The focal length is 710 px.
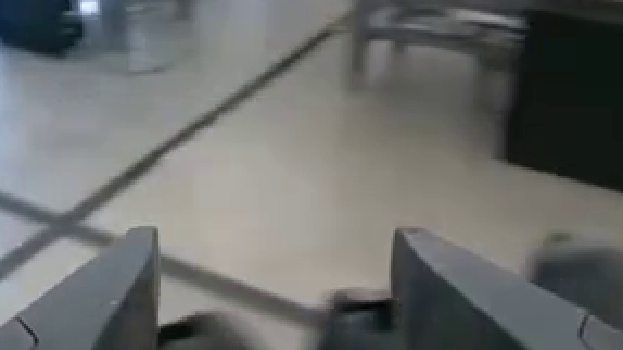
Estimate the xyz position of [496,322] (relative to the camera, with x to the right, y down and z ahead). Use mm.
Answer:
(19, 16, 79)

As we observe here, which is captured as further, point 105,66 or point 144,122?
point 105,66

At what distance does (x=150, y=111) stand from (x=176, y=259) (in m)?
0.951

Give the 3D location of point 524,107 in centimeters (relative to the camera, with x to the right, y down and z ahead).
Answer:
(69.8, -22.8, 244.0)

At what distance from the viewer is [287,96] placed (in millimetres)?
2940

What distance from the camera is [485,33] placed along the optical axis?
2.824 meters

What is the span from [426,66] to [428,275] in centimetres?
323.8

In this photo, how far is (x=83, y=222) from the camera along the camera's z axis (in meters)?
2.117

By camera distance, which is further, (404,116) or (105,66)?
(105,66)

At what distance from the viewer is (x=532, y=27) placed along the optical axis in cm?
230.5

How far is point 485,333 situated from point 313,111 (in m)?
2.766

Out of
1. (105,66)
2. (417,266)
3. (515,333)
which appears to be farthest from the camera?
(105,66)

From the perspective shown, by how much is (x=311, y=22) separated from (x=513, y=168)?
1562 mm

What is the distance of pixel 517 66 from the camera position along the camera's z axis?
7.825ft

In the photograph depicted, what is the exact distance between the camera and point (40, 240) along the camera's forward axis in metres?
2.030

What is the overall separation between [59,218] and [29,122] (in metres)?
0.690

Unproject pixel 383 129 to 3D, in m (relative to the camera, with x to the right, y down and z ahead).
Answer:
(0.262, -0.177, 2.735)

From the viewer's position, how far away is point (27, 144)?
2.502 m

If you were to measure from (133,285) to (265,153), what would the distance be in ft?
8.059

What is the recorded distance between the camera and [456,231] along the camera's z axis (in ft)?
7.214

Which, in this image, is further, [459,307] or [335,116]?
[335,116]

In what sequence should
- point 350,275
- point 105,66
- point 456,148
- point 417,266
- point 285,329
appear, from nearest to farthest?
point 417,266, point 285,329, point 350,275, point 456,148, point 105,66

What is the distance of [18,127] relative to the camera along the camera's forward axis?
2.610 metres
